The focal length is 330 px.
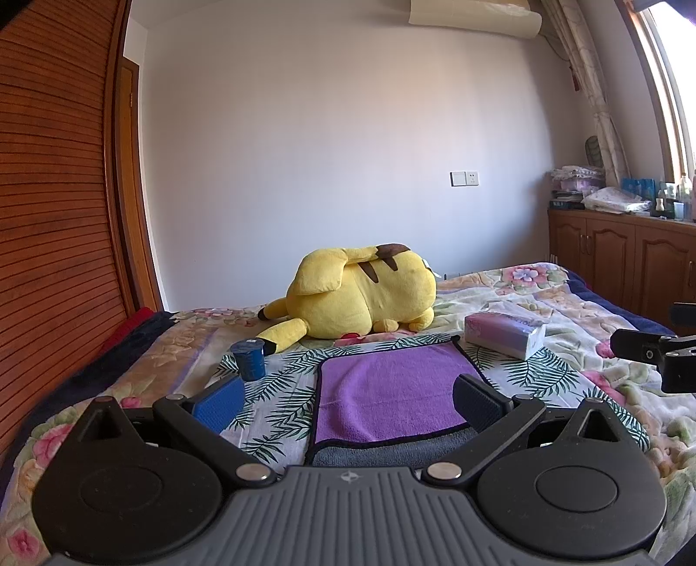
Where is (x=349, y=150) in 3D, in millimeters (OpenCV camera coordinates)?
(-10, -810, 1610)

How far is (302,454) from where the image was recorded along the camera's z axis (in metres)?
0.376

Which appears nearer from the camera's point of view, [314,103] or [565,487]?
[565,487]

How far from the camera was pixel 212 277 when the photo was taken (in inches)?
70.21

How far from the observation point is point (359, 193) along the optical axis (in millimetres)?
1678

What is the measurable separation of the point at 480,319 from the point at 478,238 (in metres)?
1.310

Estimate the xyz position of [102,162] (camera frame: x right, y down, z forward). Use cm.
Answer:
(-73.0, -40.7, 67.1)

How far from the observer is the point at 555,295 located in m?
0.873

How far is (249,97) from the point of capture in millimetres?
1493

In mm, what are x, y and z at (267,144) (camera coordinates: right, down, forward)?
(-462, -856, 1584)

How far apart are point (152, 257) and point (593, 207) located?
250.0 centimetres

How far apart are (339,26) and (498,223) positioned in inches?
59.57

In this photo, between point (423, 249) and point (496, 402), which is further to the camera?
point (423, 249)

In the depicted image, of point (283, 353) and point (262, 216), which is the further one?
point (262, 216)

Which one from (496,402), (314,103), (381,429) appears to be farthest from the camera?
(314,103)

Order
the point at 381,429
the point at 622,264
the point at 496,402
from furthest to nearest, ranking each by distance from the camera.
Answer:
the point at 622,264 > the point at 381,429 > the point at 496,402

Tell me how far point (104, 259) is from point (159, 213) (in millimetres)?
1138

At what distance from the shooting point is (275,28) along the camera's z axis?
1.359m

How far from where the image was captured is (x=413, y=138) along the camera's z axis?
1596mm

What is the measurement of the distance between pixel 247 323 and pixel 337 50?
1.580 meters

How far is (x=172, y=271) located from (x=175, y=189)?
501 millimetres

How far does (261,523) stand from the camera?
0.146ft

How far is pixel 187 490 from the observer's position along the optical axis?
50 mm
